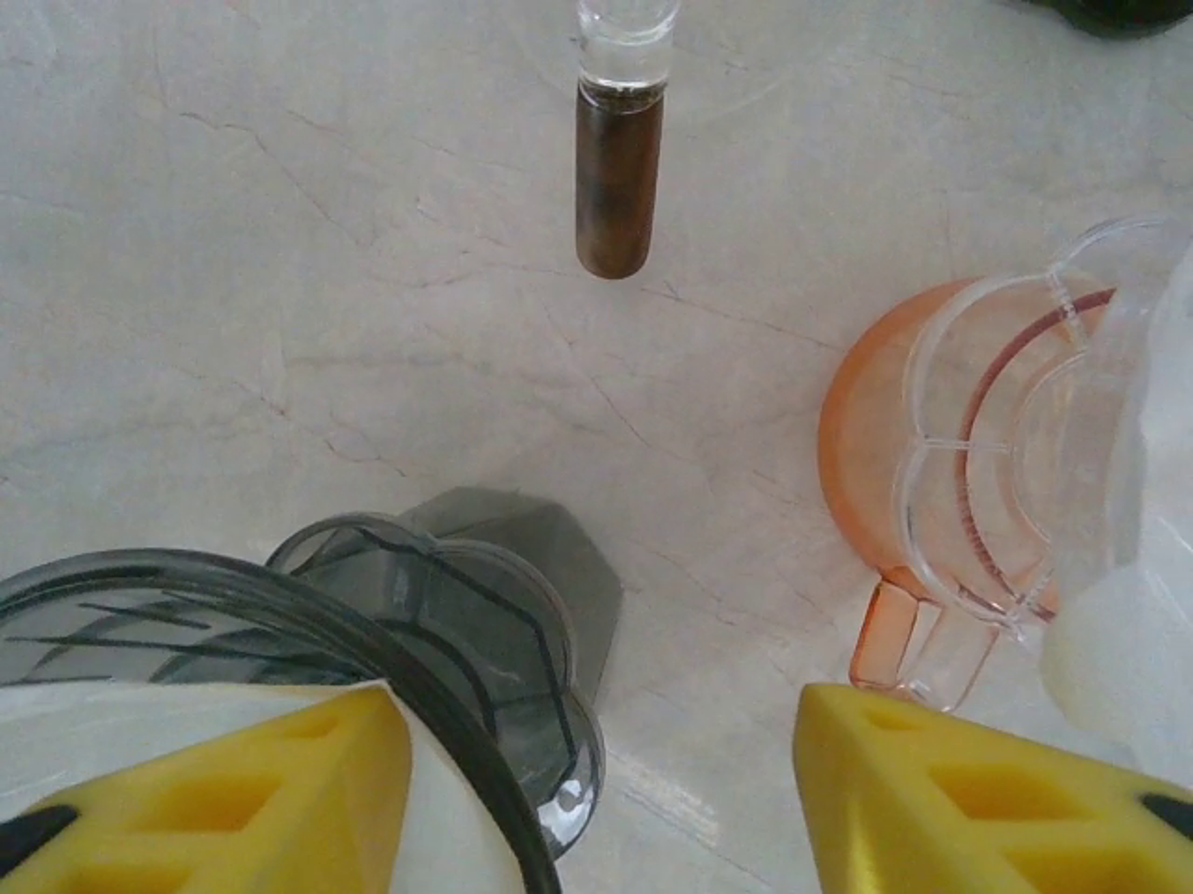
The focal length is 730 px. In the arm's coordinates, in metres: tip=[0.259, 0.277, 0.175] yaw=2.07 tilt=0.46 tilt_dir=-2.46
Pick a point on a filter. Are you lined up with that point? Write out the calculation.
Filter: pixel (168, 729)
Going straight down, the gripper lands at: (638, 547)
Error right in the picture ≈ -0.048 m
Error up in the picture ≈ 0.004 m
Picture right, in the arm's axes = (cos(yaw), sin(yaw)) = (cos(2.07), sin(2.07)) = (-0.479, 0.878)
Picture up, in the arm's axes = (-sin(yaw), cos(yaw)) = (-0.878, -0.479)
Move = error right × picture right + error up × picture up = -0.048 × (-0.479, 0.878) + 0.004 × (-0.878, -0.479) = (0.019, -0.044) m
Target = tip + move = (0.259, 0.277) + (0.019, -0.044) = (0.278, 0.233) m
Length of the move = √(0.019² + (-0.044)²) = 0.048 m
Lined up (within 0.02 m)? 0.048 ≥ 0.02, so no
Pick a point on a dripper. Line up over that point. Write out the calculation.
Dripper: pixel (466, 634)
Going straight down, the gripper lands at: (638, 547)
Error right in the picture ≈ -0.035 m
Error up in the picture ≈ -0.006 m
Picture right, in the arm's axes = (cos(yaw), sin(yaw)) = (cos(2.07), sin(2.07)) = (-0.479, 0.878)
Picture up, in the arm's axes = (-sin(yaw), cos(yaw)) = (-0.878, -0.479)
Move = error right × picture right + error up × picture up = -0.035 × (-0.479, 0.878) + (-0.006) × (-0.878, -0.479) = (0.022, -0.028) m
Target = tip + move = (0.259, 0.277) + (0.022, -0.028) = (0.281, 0.249) m
Length of the move = √(0.022² + (-0.028)²) = 0.036 m
Lined up already (within 0.02 m)? 0.036 ≥ 0.02, so no
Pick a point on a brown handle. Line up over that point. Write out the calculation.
Brown handle: pixel (616, 187)
Going straight down, the gripper lands at: (638, 547)
Error right in the picture ≈ -0.003 m
Error up in the picture ≈ 0.101 m
Picture right, in the arm's axes = (cos(yaw), sin(yaw)) = (cos(2.07), sin(2.07)) = (-0.479, 0.878)
Picture up, in the arm's axes = (-sin(yaw), cos(yaw)) = (-0.878, -0.479)
Move = error right × picture right + error up × picture up = -0.003 × (-0.479, 0.878) + 0.101 × (-0.878, -0.479) = (-0.087, -0.051) m
Target = tip + move = (0.259, 0.277) + (-0.087, -0.051) = (0.172, 0.226) m
Length of the move = √((-0.087)² + (-0.051)²) = 0.101 m
Lined up already (within 0.02 m)? 0.101 ≥ 0.02, so no
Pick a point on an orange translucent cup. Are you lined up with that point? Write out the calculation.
Orange translucent cup: pixel (877, 447)
Going straight down, the gripper lands at: (638, 547)
Error right in the picture ≈ 0.076 m
Error up in the picture ≈ 0.034 m
Picture right, in the arm's axes = (cos(yaw), sin(yaw)) = (cos(2.07), sin(2.07)) = (-0.479, 0.878)
Picture up, in the arm's axes = (-sin(yaw), cos(yaw)) = (-0.878, -0.479)
Move = error right × picture right + error up × picture up = 0.076 × (-0.479, 0.878) + 0.034 × (-0.878, -0.479) = (-0.066, 0.050) m
Target = tip + move = (0.259, 0.277) + (-0.066, 0.050) = (0.193, 0.327) m
Length of the move = √((-0.066)² + 0.050²) = 0.083 m
Lined up (within 0.02 m)? 0.083 ≥ 0.02, so no
